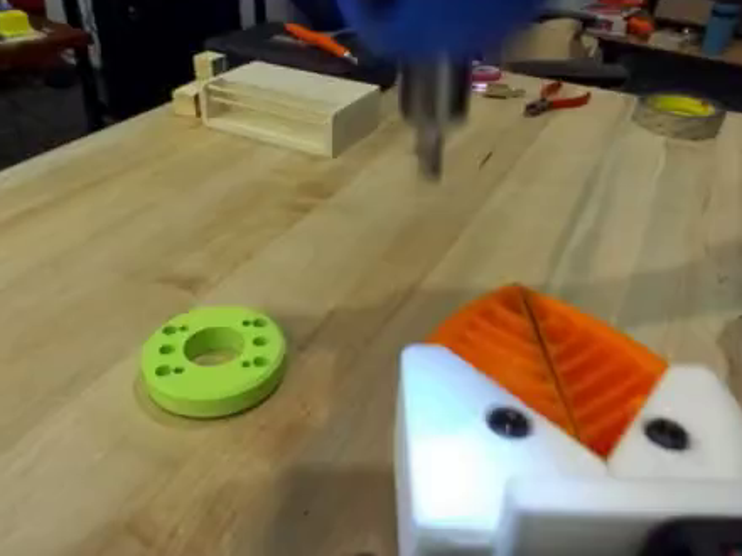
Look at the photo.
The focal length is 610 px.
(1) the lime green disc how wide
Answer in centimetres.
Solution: 8.5
